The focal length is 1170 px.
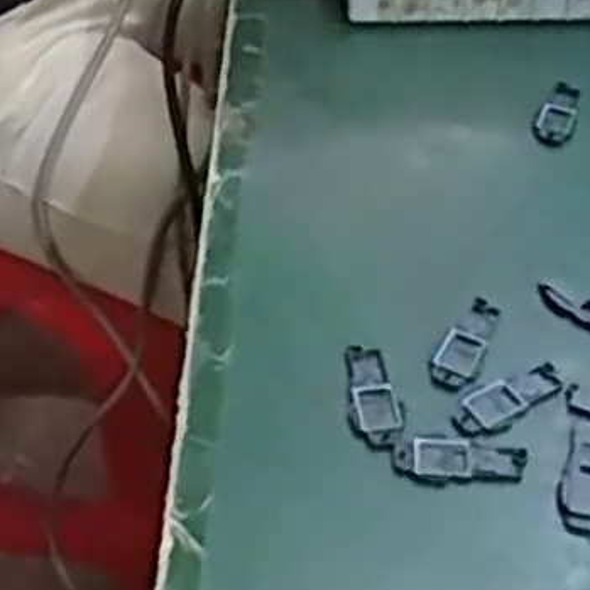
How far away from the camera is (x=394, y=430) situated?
36.7 cm

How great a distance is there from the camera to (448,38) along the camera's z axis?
523mm

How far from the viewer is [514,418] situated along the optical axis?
1.226 feet

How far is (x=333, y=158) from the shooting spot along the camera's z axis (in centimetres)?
47.5

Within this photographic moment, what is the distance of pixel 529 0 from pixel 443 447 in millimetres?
239

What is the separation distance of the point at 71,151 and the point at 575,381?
1.360 feet

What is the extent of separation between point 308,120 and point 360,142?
2.3 cm

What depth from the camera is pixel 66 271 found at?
2.476 ft

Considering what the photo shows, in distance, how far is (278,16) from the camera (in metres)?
0.522

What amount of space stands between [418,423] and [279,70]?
19.3 cm

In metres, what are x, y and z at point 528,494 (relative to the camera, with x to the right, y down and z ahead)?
(0.071, 0.060, 0.357)

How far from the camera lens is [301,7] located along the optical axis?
0.534 meters

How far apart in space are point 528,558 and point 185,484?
103 mm

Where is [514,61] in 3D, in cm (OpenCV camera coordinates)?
(9.8, -10.3, 51.1)

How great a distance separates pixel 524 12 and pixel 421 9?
0.047m

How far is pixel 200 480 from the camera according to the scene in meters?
0.356

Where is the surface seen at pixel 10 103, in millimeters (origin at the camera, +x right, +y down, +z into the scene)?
(-173, -117, 710)

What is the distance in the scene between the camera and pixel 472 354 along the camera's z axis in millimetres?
390
